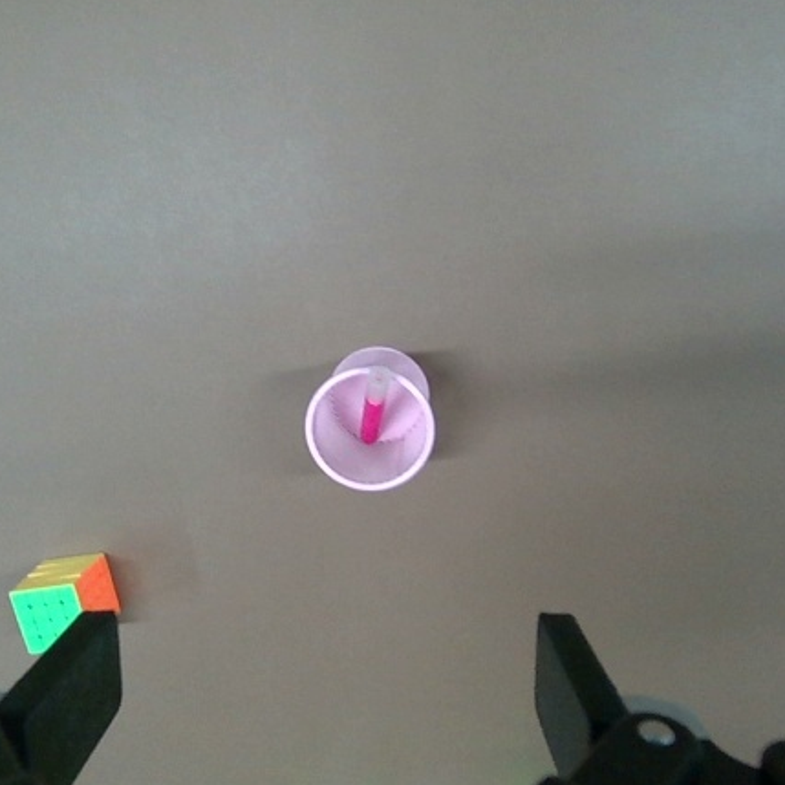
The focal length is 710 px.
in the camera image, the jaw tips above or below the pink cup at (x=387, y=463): below
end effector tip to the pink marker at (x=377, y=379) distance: 13 inches
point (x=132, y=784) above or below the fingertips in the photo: below
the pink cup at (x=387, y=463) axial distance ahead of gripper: 15 inches
